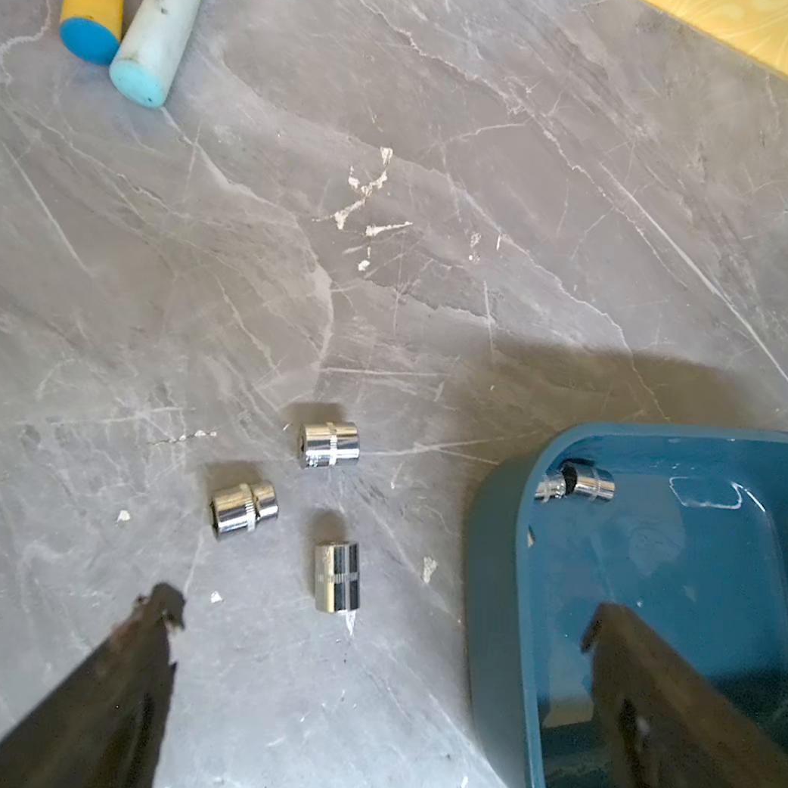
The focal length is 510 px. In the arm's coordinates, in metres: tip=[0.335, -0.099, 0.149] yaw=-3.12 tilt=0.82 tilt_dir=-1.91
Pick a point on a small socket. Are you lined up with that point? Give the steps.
Small socket: at (243, 506)
Where the gripper would land, going straight down: (263, 561)
Gap right in the picture ≈ -0.012 m
Gap up in the picture ≈ 0.022 m
Picture right, in the arm's axes = (cos(yaw), sin(yaw)) = (cos(-3.12), sin(-3.12)) = (-1.000, -0.022)
Picture up, in the arm's axes = (-sin(yaw), cos(yaw)) = (0.022, -1.000)
Move = gap right × picture right + gap up × picture up = -0.012 × (-1.000, -0.022) + 0.022 × (0.022, -1.000) = (0.012, -0.022) m
Goal = tip + move = (0.335, -0.099) + (0.012, -0.022) = (0.347, -0.121) m
Distance to move = √(0.012² + (-0.022)²) = 0.025 m
Lined up (within 0.02 m)? 0.025 ≥ 0.02, so no
